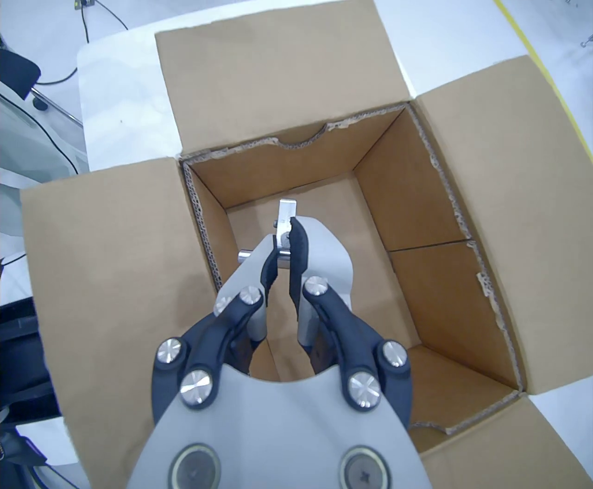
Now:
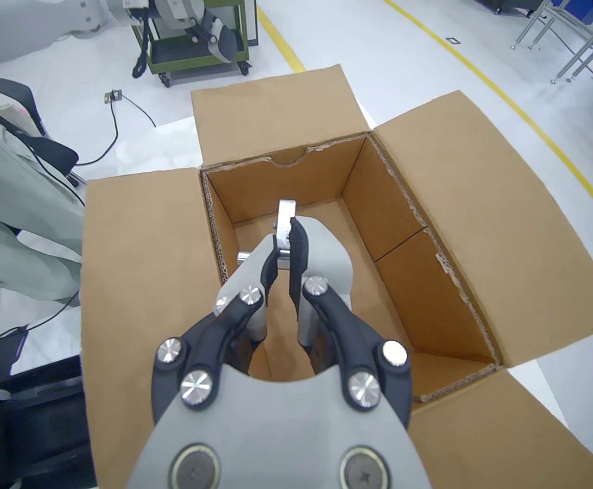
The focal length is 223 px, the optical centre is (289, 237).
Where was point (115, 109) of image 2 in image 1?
[86, 17]
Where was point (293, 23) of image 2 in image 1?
out of view
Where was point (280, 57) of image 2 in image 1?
out of view
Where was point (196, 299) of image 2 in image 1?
[157, 249]
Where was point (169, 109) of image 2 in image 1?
[147, 18]
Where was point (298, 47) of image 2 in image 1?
out of view
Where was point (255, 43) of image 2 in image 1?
out of view
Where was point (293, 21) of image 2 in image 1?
out of view
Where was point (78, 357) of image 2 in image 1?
hidden
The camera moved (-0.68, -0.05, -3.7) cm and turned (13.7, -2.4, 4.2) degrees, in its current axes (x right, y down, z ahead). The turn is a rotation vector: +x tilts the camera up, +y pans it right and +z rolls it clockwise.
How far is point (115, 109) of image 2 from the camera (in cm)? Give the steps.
In image 1: (86, 17)
Lens distortion: too large to triangulate
Estimated depth ≈ 124.1 cm
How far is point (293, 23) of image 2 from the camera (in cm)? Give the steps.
In image 1: out of view, so can't triangulate
Estimated depth ≈ 166.6 cm
